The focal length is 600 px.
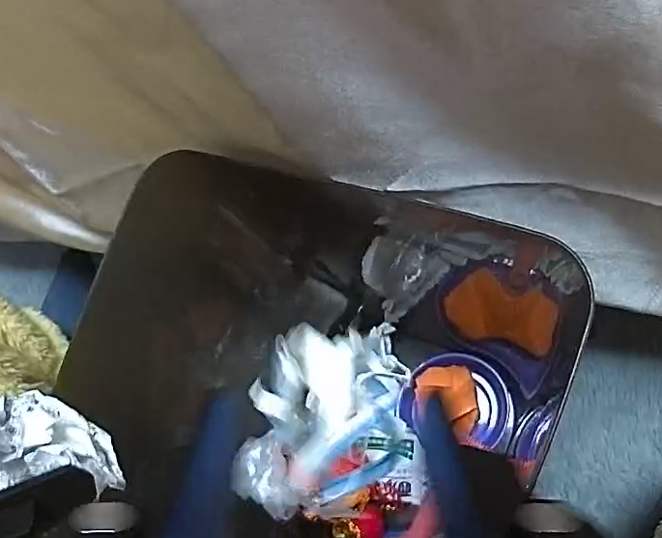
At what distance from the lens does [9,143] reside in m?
0.270

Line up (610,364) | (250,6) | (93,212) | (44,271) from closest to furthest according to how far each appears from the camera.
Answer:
(250,6) → (93,212) → (610,364) → (44,271)

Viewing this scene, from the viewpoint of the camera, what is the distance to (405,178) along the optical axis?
0.220 meters

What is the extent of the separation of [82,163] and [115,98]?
7.9cm

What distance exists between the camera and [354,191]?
0.225 m

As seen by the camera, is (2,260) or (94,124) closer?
(94,124)

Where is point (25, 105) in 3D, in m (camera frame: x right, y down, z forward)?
(-0.138, -0.074, 0.237)

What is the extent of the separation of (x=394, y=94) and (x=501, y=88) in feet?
0.109

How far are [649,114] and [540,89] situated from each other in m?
0.033

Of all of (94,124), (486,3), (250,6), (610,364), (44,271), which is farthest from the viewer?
(44,271)

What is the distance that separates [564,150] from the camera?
176 mm

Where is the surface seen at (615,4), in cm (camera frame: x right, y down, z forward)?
(6.5, -6.0, 11.5)

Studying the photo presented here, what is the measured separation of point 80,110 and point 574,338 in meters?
0.211

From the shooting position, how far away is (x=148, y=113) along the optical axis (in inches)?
8.76

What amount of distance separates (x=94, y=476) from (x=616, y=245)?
0.209m

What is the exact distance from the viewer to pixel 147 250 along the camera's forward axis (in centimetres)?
25.9

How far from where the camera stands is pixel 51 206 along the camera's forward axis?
1.116 feet

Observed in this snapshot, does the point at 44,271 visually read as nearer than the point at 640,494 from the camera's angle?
No

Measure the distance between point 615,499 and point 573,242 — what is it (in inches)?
8.52

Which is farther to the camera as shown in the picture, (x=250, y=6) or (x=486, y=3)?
(x=250, y=6)

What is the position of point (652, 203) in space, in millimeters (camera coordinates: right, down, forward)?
(112, -23, 185)

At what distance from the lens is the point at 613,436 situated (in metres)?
0.353

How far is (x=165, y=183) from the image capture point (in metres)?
0.251
